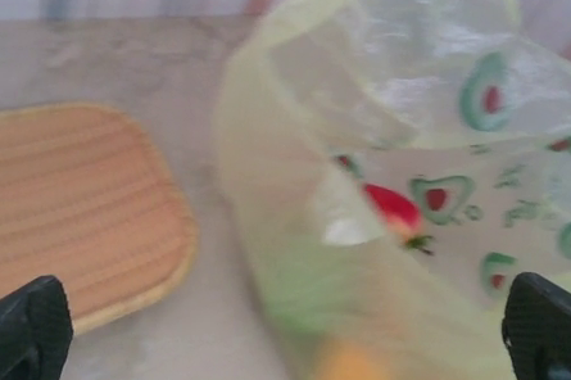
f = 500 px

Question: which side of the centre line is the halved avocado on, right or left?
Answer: right

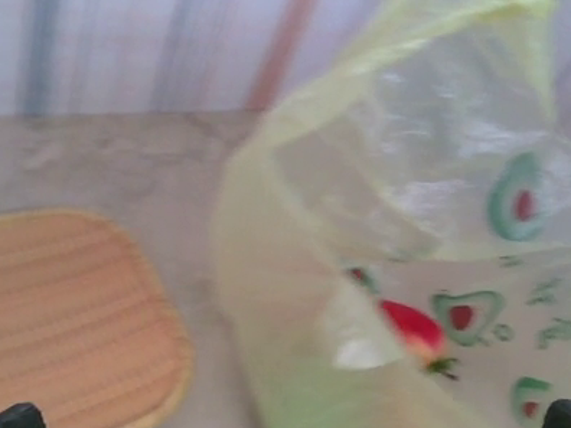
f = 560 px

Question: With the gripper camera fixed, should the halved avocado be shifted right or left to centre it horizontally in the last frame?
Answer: left

